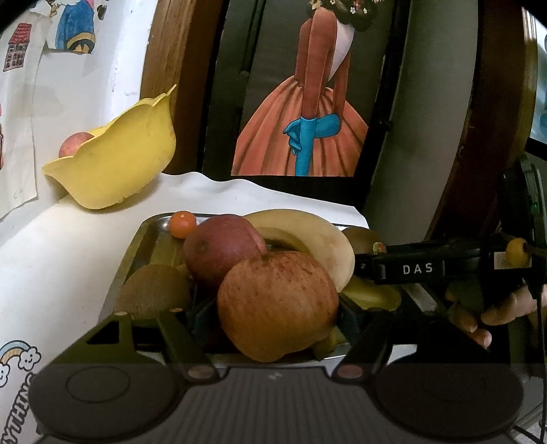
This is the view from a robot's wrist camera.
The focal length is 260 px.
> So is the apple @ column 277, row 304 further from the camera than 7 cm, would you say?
Yes
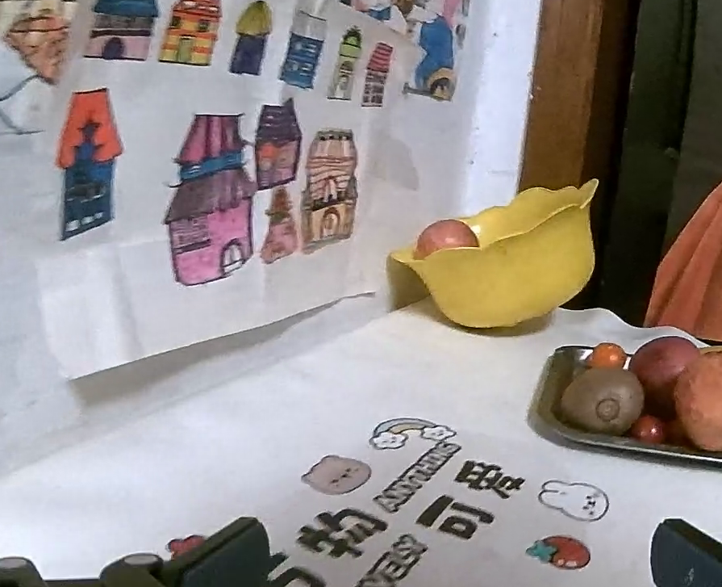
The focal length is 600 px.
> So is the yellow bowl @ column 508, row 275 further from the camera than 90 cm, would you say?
No
